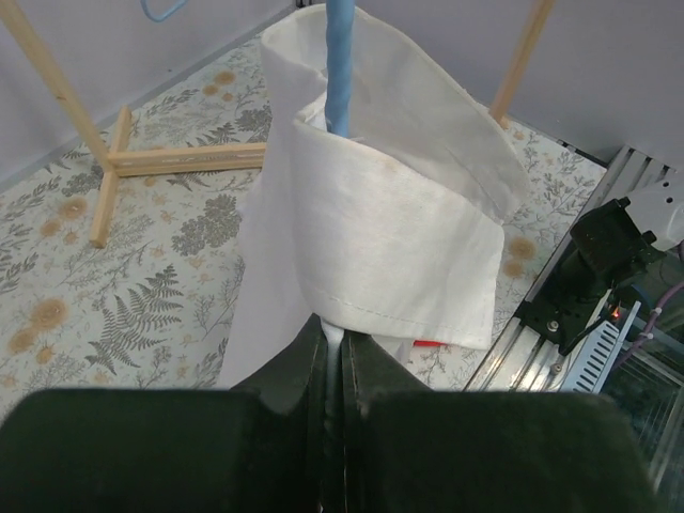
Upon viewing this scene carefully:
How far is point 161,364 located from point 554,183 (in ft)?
2.104

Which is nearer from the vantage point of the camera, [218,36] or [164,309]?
[164,309]

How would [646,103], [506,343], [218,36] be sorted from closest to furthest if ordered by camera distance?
[506,343] < [646,103] < [218,36]

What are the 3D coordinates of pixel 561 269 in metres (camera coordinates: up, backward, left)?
(-0.010, -0.554, -0.291)

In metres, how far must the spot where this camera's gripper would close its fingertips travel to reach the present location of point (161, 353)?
0.438

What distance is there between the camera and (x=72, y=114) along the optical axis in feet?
1.768

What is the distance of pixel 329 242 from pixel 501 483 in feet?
0.250

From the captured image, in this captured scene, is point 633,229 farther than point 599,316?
No

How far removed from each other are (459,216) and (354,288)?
0.134ft

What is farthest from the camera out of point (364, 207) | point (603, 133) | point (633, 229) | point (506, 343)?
point (603, 133)

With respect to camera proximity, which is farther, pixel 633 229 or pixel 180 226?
pixel 180 226

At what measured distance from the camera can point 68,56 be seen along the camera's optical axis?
2.073 feet

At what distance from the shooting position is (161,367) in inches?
19.88

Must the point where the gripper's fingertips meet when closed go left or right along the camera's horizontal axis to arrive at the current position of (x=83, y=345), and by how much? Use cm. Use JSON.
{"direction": "left", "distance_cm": 32.3}

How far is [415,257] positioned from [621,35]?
722 mm

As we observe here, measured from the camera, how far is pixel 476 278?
0.485 ft

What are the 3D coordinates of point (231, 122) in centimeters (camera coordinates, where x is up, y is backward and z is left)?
(24.3, -72.1, 19.7)

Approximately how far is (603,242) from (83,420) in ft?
1.734

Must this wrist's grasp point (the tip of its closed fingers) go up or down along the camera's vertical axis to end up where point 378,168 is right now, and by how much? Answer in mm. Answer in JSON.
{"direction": "up", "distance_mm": 41}

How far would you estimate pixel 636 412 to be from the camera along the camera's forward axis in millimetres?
491

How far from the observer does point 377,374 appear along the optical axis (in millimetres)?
86

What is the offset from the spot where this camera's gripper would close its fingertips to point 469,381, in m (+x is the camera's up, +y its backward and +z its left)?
(-0.127, -0.358, -0.157)

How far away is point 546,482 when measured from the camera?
0.030 metres

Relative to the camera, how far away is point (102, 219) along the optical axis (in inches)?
23.15

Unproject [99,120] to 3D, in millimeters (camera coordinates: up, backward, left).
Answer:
(251, -725, 432)

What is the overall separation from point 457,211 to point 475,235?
0.019 meters

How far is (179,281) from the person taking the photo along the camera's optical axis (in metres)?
0.564
